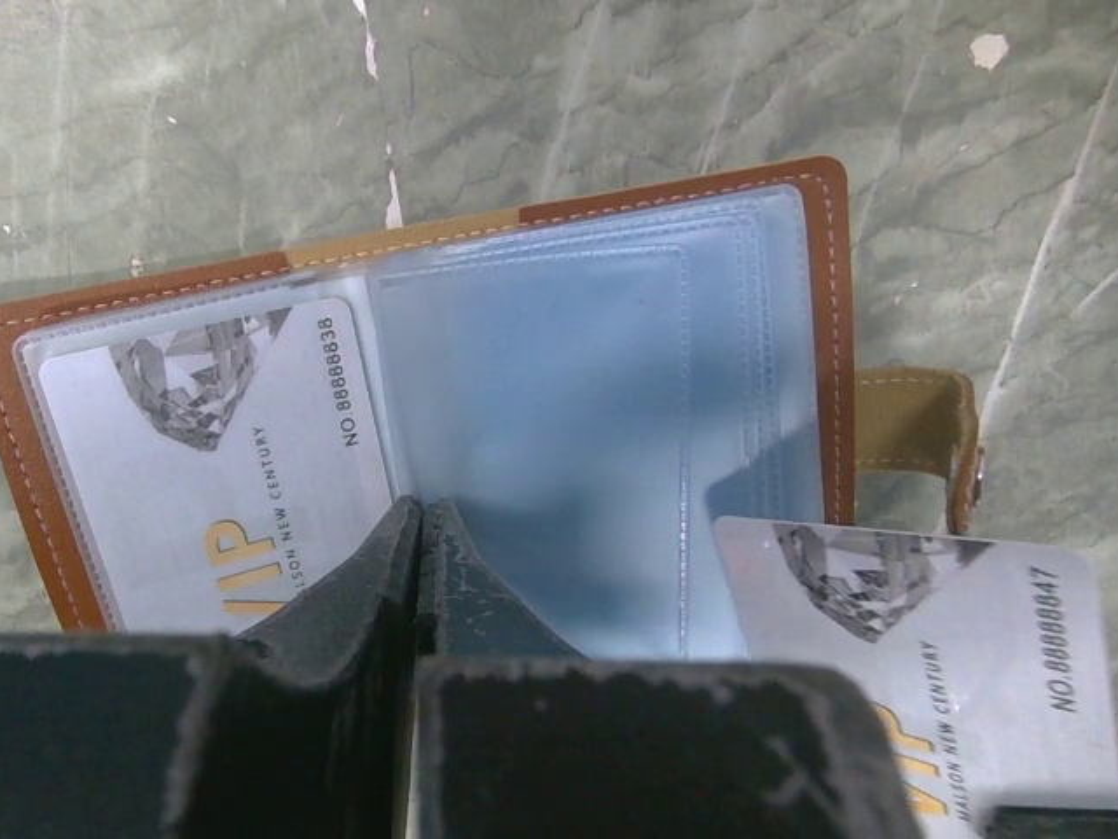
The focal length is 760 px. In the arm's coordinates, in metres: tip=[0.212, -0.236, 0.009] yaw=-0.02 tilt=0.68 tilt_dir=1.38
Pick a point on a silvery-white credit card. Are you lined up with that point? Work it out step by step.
Silvery-white credit card: pixel (954, 621)
Where the gripper would land if lowered vertically: (422, 503)
Gap right in the image ≈ 0.075 m
Gap up in the image ≈ -0.002 m
Image right, in the arm's axes = (cos(yaw), sin(yaw)) = (cos(-0.02), sin(-0.02)) = (1.000, -0.020)
Image up, in the arm's axes = (-sin(yaw), cos(yaw)) = (0.020, 1.000)
Move = gap right * image right + gap up * image up = 0.075 * (1.000, -0.020) + (-0.002) * (0.020, 1.000) = (0.075, -0.004) m
Goal = tip + move = (0.212, -0.236) + (0.075, -0.004) = (0.287, -0.240) m
Length of the move = sqrt(0.075^2 + (-0.004)^2) = 0.075 m
Lined up (within 0.02 m)? 0.075 >= 0.02, so no
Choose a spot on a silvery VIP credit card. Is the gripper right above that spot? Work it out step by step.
Silvery VIP credit card: pixel (208, 418)
Where the gripper would land if lowered vertically: (422, 503)
Gap right in the image ≈ -0.039 m
Gap up in the image ≈ 0.021 m
Image right, in the arm's axes = (cos(yaw), sin(yaw)) = (cos(-0.02), sin(-0.02)) = (1.000, -0.020)
Image up, in the arm's axes = (-sin(yaw), cos(yaw)) = (0.020, 1.000)
Move = gap right * image right + gap up * image up = -0.039 * (1.000, -0.020) + 0.021 * (0.020, 1.000) = (-0.039, 0.022) m
Goal = tip + move = (0.212, -0.236) + (-0.039, 0.022) = (0.173, -0.214) m
Length of the move = sqrt((-0.039)^2 + 0.022^2) = 0.045 m
Lined up (within 0.02 m)? 0.045 >= 0.02, so no
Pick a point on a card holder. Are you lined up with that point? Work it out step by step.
Card holder: pixel (594, 341)
Where the gripper would land if lowered vertically: (422, 503)
Gap right in the image ≈ 0.030 m
Gap up in the image ≈ 0.035 m
Image right, in the arm's axes = (cos(yaw), sin(yaw)) = (cos(-0.02), sin(-0.02)) = (1.000, -0.020)
Image up, in the arm's axes = (-sin(yaw), cos(yaw)) = (0.020, 1.000)
Move = gap right * image right + gap up * image up = 0.030 * (1.000, -0.020) + 0.035 * (0.020, 1.000) = (0.031, 0.034) m
Goal = tip + move = (0.212, -0.236) + (0.031, 0.034) = (0.243, -0.202) m
Length of the move = sqrt(0.031^2 + 0.034^2) = 0.046 m
Lined up (within 0.02 m)? 0.046 >= 0.02, so no
